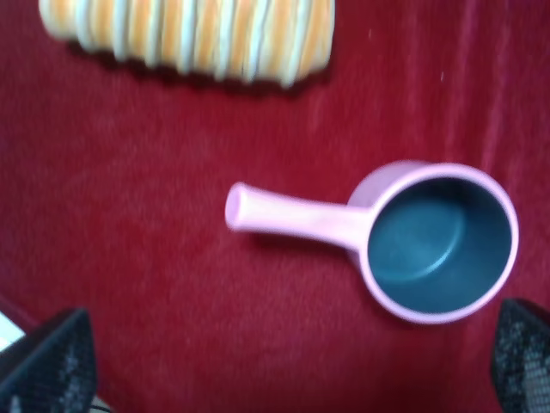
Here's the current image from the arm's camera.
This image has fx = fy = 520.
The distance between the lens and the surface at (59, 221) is 29.9 centimetres.
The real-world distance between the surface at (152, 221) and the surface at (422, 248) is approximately 16.7 centimetres.
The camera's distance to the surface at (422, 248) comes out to 33.1 centimetres.
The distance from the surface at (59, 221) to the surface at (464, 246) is 23.9 centimetres.
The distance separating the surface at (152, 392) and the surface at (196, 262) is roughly 8.9 centimetres.
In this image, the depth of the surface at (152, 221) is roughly 30.7 centimetres.
